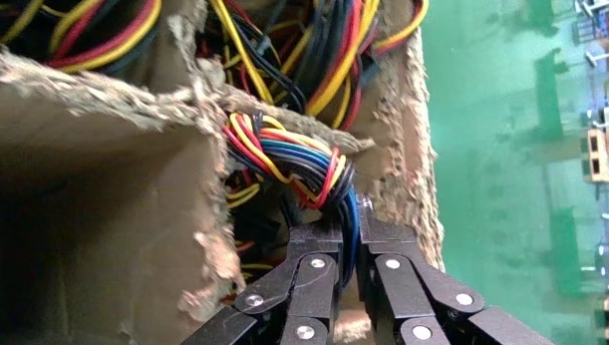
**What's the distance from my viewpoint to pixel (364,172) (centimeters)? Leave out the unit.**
20.3

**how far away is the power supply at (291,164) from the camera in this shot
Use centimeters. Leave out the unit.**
13.5

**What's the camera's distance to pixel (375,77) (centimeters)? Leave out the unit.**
20.3

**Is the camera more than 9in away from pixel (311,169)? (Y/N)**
N.

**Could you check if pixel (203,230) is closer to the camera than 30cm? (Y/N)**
Y.

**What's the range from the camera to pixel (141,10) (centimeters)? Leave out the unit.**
13.8

